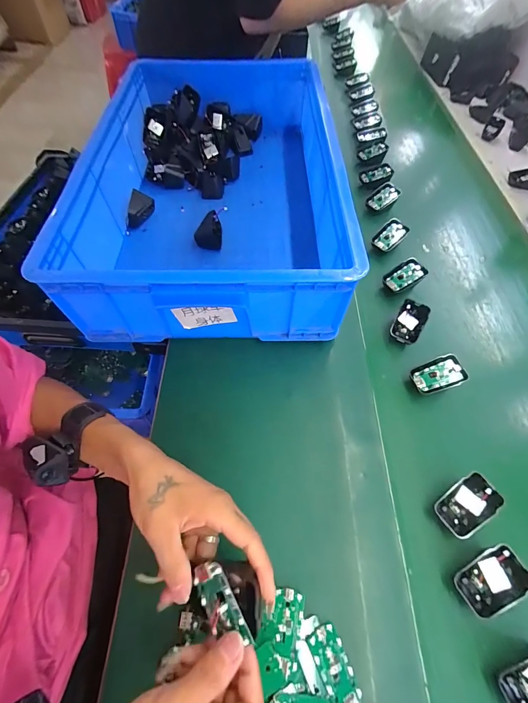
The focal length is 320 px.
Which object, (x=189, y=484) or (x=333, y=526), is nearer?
(x=189, y=484)

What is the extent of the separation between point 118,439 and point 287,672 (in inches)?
10.28

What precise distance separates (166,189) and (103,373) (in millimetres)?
444

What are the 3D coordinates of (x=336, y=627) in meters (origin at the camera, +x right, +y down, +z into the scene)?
(0.071, 0.273, 0.313)

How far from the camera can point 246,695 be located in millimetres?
223

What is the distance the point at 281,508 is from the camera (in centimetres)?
39.4

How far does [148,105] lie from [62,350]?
576mm

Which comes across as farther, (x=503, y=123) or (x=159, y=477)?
(x=503, y=123)

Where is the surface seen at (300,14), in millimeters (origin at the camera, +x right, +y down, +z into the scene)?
(78, -722, 679)

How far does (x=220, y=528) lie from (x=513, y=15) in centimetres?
172.1

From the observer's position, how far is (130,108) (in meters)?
0.678

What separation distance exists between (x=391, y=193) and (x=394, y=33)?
1583mm

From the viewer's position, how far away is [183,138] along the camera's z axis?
0.698 m

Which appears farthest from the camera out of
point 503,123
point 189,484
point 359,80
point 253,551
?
point 359,80

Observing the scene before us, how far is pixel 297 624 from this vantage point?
306 millimetres

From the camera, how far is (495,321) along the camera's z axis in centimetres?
54.7

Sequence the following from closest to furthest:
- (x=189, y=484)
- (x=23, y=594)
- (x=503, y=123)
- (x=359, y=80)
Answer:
(x=189, y=484)
(x=23, y=594)
(x=503, y=123)
(x=359, y=80)

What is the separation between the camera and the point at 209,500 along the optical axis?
0.269 m

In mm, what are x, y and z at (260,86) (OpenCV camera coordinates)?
(-7, -608, 728)

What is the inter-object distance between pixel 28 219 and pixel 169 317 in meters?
0.614

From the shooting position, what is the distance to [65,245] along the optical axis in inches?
15.91

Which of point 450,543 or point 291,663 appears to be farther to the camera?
point 450,543

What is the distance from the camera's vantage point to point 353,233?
385mm
